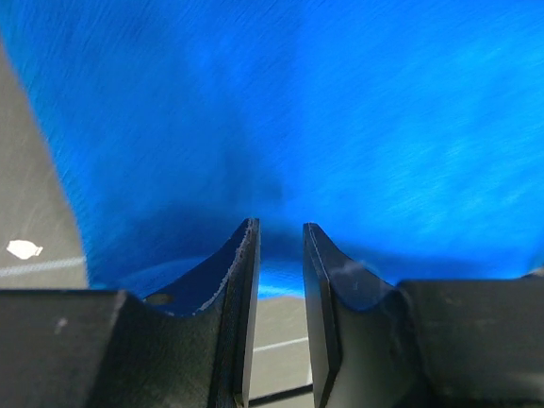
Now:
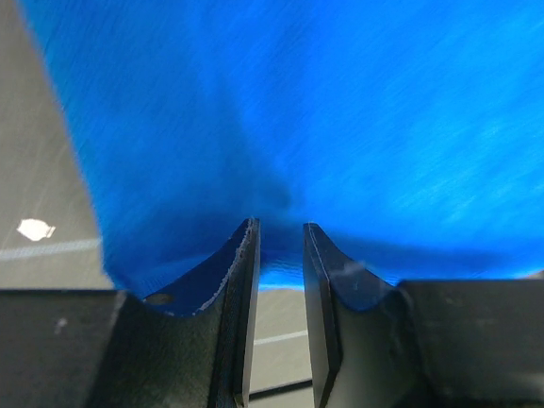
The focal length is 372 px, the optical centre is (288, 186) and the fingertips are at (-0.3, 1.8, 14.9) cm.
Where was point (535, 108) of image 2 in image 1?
[494, 128]
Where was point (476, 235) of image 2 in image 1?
[452, 244]
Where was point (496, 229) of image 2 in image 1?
[470, 239]
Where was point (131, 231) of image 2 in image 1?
[118, 238]
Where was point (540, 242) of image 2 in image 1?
[513, 251]
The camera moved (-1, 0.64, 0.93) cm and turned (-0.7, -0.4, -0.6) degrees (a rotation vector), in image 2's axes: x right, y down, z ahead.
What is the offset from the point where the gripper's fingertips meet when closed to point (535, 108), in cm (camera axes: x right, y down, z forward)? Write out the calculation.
Match in image 1: (494, 128)
Lens distortion: small
With the camera's turn undone = (494, 128) rotated by (0.7, 0.4, 0.6) degrees = (498, 125)
Disparity in x = 498 - 535 = -37 px
Pixels from centre = 498 - 288 = 210 px
Depth = (focal length · move right - pixels from centre · move ahead) / disparity = (372 · (-1) - 210 · 0.93) / (-37) = (-372 - 195.3) / (-37) = -567.3 / (-37) = 15.3 cm
Right of the camera ≈ 10.3 cm
Down from the camera ≈ -3.3 cm
From the fingertips = (right, down, depth) - fingertips = (10.3, -3.3, 15.3) - (-0.3, 1.8, 14.9) = (10.6, -5.1, 0.4) cm
Between the fingers? no
